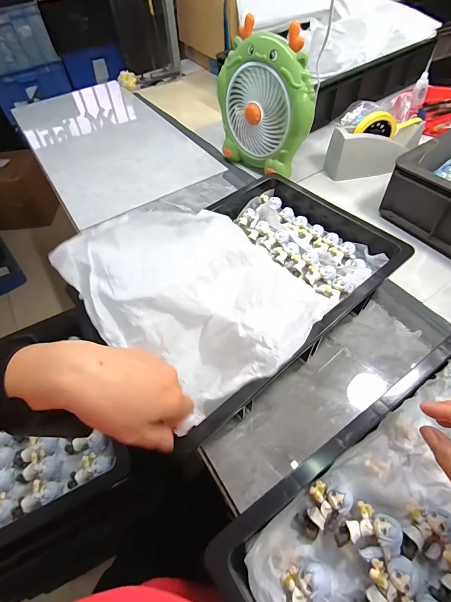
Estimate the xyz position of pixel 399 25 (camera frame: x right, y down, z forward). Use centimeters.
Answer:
(48.5, -76.4, 85.6)

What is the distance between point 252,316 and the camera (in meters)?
0.358

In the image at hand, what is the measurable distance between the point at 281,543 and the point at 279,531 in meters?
0.011

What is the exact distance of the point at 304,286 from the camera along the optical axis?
17.54 inches

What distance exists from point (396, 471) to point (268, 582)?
179 mm

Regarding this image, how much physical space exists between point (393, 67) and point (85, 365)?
1.041 m

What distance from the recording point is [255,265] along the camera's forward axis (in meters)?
0.441

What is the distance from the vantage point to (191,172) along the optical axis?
0.753 meters

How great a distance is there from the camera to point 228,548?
0.863ft

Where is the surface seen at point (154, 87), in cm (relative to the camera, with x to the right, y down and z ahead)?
(-23.8, -71.3, 103.1)

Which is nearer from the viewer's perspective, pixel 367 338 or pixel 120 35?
pixel 367 338

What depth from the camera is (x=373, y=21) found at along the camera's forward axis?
86.8cm

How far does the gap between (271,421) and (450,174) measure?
57.3 cm

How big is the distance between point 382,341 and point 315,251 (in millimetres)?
173

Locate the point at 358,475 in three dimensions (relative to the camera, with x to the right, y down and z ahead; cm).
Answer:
(14.6, 19.1, 33.7)

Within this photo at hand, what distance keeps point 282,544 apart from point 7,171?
6.972 feet

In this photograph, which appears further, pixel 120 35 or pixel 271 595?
pixel 120 35

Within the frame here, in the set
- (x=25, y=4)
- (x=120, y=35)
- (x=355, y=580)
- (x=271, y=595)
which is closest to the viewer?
(x=271, y=595)

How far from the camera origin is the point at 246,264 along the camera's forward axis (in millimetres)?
438

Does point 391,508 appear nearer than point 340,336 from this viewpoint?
Yes

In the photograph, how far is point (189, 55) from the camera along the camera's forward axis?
1.126 m

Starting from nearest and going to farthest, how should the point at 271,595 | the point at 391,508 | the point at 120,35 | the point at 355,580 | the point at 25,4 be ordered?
the point at 271,595 → the point at 355,580 → the point at 391,508 → the point at 25,4 → the point at 120,35

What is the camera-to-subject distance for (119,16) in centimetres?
144.5
